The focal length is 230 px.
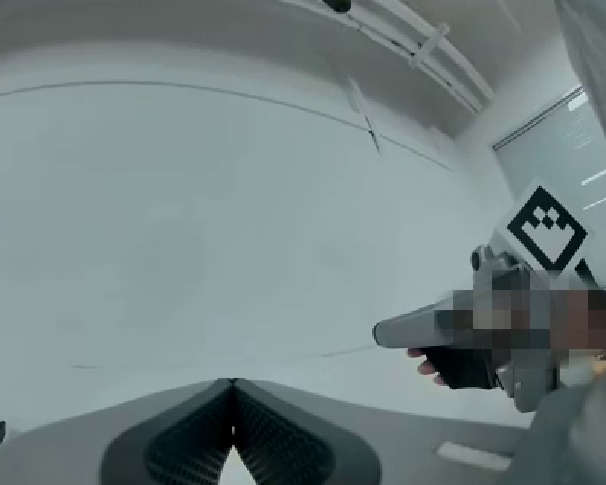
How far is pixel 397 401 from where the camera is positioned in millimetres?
790

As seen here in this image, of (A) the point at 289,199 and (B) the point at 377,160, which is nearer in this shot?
(A) the point at 289,199

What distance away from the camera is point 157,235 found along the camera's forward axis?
1.860ft

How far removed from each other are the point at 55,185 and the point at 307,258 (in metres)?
0.870

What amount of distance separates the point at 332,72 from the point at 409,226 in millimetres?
1132

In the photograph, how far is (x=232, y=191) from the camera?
29.08 inches

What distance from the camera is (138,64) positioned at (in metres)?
0.751

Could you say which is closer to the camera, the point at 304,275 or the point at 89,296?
the point at 89,296

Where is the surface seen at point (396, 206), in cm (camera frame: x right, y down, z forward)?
(45.5, -17.5, 115.2)

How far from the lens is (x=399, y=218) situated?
1129mm

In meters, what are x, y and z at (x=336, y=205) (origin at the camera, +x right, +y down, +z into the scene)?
(0.135, -0.148, 0.946)

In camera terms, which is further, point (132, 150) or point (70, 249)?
point (132, 150)

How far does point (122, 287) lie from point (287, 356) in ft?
1.688

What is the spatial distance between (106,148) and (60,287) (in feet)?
1.607

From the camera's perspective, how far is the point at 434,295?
1.093m

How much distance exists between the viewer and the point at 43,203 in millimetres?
407

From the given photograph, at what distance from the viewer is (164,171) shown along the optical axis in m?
0.642

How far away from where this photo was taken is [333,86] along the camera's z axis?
1359 millimetres

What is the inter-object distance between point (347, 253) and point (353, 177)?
0.381m

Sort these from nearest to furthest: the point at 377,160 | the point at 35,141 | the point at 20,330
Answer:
1. the point at 20,330
2. the point at 35,141
3. the point at 377,160

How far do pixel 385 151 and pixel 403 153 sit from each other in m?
0.191

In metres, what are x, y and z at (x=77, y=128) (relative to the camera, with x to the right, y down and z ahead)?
(-0.761, -0.448, 0.528)

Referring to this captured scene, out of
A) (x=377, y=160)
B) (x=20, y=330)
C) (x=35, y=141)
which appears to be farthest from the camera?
(x=377, y=160)
